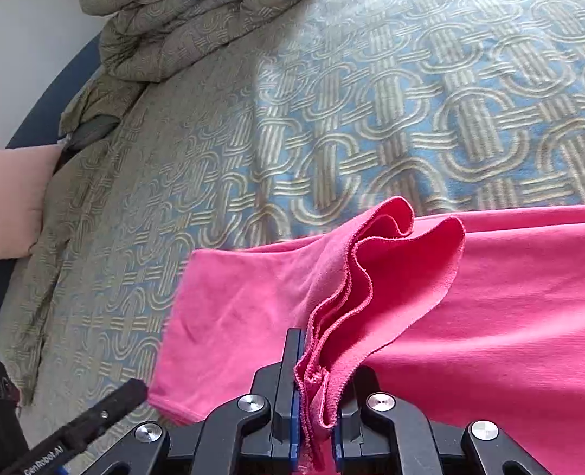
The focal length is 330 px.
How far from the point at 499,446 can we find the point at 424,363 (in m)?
0.076

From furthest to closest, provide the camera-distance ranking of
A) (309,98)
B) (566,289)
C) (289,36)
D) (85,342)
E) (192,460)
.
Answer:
(289,36) > (85,342) > (309,98) > (566,289) > (192,460)

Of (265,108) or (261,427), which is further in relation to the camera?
(265,108)

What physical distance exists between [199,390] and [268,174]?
193mm

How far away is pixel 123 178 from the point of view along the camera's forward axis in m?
0.597

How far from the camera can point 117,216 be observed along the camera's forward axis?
52.3 centimetres

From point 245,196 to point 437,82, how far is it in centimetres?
20.3

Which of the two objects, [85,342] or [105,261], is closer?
[85,342]

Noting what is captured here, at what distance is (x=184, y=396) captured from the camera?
205mm

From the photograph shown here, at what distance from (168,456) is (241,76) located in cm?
52.5

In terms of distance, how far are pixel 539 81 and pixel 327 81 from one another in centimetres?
21.6

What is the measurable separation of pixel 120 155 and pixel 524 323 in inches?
29.85

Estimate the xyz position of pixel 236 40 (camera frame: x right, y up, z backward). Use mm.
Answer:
(-122, 407, -602)

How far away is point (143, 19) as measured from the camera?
64.2 cm

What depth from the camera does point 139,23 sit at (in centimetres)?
65.3

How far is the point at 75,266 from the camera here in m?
0.571

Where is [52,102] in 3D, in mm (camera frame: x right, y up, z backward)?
(-926, 523, -959)

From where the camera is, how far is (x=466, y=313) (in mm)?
138

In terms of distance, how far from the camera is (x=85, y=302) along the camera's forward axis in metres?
0.465

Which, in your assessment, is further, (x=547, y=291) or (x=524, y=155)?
(x=524, y=155)

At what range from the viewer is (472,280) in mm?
145

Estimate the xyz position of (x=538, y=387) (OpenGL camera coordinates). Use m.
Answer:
(0.101, -0.062, -0.100)

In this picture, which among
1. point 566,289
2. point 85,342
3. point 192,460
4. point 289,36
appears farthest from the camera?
point 289,36
